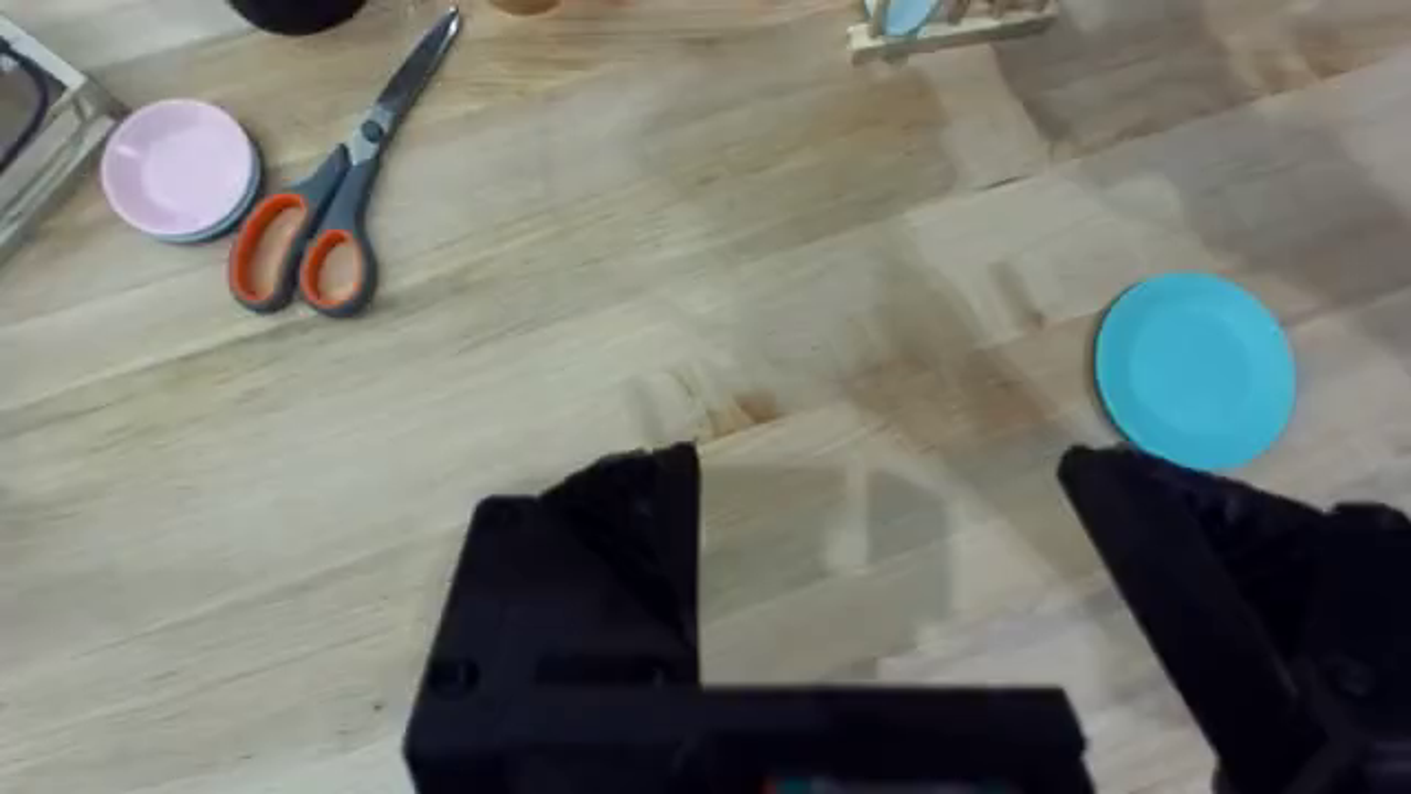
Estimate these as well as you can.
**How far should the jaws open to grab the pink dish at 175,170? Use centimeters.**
8.6 cm.

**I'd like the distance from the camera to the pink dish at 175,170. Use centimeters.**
44.6 cm.

